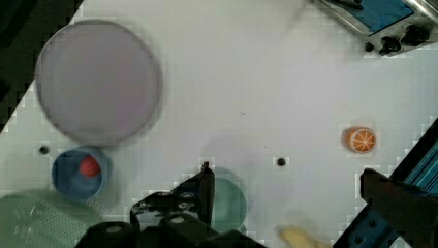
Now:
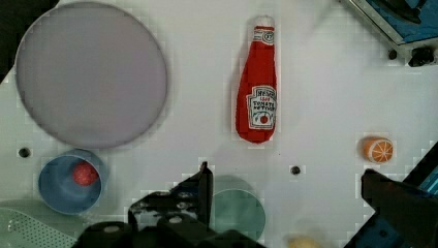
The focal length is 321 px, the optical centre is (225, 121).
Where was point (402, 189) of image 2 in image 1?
on the gripper
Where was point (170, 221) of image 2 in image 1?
on the gripper
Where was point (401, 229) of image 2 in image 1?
on the gripper
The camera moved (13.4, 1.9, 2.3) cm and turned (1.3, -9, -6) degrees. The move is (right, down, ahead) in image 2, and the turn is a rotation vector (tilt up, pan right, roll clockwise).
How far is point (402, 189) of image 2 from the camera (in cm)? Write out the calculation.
In image 1: it moves with the camera, so can't triangulate
Depth by eye ≈ 13.7 cm
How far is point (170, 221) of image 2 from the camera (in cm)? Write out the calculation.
In image 1: it moves with the camera, so can't triangulate
Depth by eye ≈ 10.2 cm
